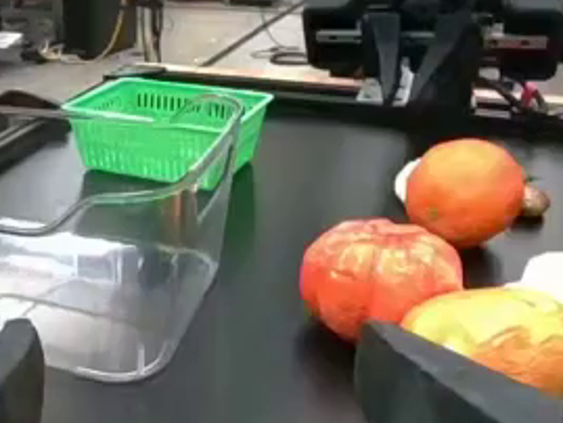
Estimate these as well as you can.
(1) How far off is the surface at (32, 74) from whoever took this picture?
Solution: 3.628 m
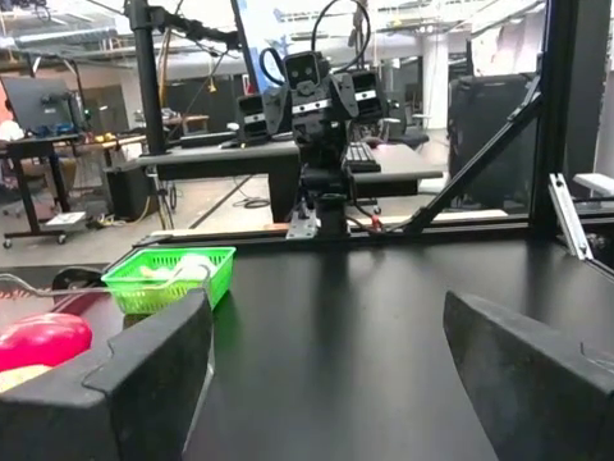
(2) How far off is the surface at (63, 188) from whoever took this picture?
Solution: 4.362 m
